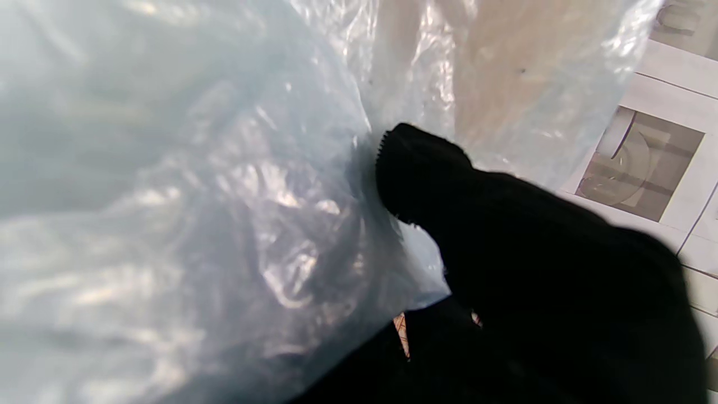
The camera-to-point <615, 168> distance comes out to 41.1 centimetres.
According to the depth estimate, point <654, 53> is 38.2 centimetres from the camera.
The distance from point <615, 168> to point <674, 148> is 7.5 centimetres.
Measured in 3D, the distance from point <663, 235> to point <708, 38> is 26.1 centimetres.
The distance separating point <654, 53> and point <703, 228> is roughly 24.6 centimetres.
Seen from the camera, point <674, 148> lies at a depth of 39.6 centimetres.
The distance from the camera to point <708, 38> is 38.1 centimetres.
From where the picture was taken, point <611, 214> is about 42.2 centimetres away.
